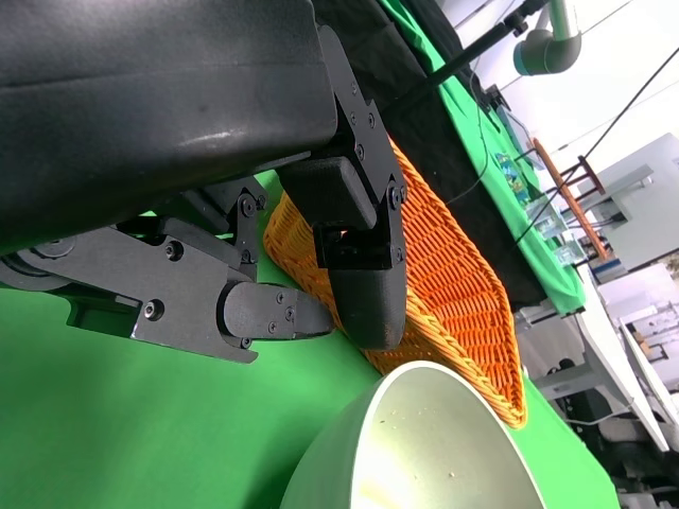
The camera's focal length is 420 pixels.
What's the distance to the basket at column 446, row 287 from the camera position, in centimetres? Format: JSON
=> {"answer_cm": 47.5}
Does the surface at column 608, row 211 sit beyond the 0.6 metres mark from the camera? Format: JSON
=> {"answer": true}
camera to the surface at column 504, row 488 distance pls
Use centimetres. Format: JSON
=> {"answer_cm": 27.4}
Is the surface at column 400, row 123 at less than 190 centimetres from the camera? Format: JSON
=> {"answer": true}
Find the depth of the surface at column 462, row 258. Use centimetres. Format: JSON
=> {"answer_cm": 46.5}
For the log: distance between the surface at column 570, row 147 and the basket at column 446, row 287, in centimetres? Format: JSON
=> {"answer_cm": 181.8}
